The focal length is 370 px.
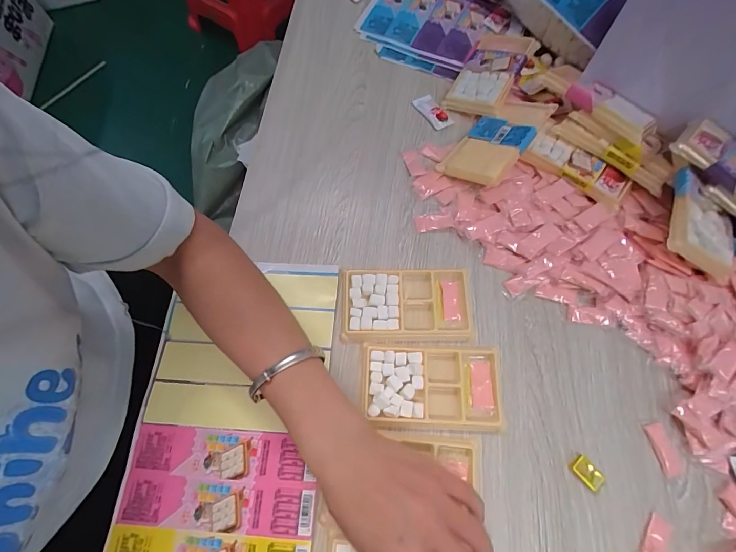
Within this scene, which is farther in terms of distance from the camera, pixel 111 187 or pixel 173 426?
pixel 173 426

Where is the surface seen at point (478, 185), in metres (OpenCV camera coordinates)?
(0.130, -0.107, 0.439)

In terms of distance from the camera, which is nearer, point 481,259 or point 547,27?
point 481,259

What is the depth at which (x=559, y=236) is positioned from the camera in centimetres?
40.9

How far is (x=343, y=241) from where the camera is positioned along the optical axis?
1.381 feet

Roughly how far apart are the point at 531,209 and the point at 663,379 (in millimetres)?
215

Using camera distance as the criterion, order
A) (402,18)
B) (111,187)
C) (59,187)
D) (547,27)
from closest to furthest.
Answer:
1. (59,187)
2. (111,187)
3. (547,27)
4. (402,18)

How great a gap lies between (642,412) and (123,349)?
20.05 inches

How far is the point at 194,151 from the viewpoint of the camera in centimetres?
106.7

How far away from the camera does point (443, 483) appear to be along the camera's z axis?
28.6 cm

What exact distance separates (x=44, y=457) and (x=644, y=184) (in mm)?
594

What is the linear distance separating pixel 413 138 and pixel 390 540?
1.403ft

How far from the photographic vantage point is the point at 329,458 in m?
0.27

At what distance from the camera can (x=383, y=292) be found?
0.39m

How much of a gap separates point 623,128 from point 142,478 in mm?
612

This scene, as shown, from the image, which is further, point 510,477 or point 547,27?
point 547,27

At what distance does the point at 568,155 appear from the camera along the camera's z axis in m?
0.45

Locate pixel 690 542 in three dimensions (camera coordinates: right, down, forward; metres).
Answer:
(0.276, 0.228, 0.319)

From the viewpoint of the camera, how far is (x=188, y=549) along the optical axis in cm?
31.3

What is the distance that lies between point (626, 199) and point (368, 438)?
39.9cm

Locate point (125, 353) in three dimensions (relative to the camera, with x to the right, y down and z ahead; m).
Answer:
(-0.241, 0.077, 0.370)

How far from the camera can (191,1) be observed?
153.6 centimetres

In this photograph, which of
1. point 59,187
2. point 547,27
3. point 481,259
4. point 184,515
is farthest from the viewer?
point 547,27
